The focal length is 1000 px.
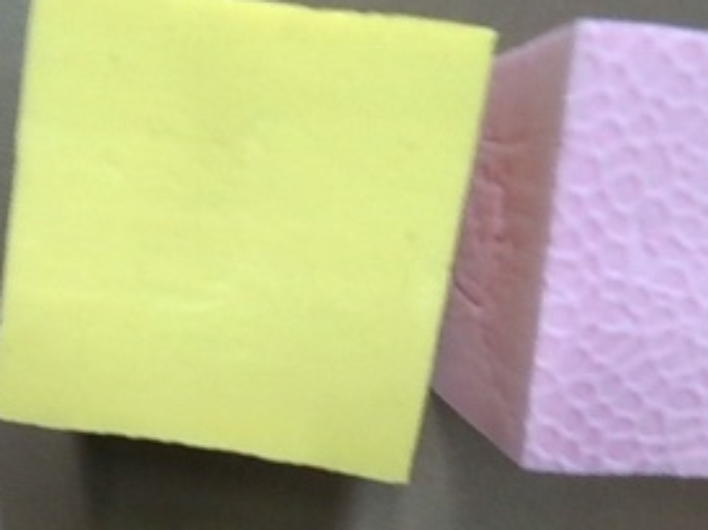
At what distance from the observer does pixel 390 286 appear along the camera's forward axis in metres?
0.14

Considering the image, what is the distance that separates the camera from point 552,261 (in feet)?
0.45

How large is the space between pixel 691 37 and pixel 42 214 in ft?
0.28

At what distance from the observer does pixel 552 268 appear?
137mm

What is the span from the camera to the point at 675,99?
0.14m

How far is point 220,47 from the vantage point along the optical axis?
131mm

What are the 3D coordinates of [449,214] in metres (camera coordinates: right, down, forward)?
(0.012, -0.006, 0.136)

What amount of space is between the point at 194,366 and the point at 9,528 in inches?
3.34

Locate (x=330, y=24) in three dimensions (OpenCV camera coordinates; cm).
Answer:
(-0.3, -3.0, 13.3)

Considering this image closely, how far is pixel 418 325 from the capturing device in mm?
137

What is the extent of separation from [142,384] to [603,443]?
6.2cm

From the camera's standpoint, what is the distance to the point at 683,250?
0.14m

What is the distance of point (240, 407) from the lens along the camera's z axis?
0.13 meters

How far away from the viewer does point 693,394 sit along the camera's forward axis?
0.14m

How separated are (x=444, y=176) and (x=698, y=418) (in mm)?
47

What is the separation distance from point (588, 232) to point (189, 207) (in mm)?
52

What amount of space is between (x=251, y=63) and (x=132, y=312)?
0.117ft

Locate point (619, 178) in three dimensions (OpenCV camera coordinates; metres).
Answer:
(0.033, -0.010, 0.137)
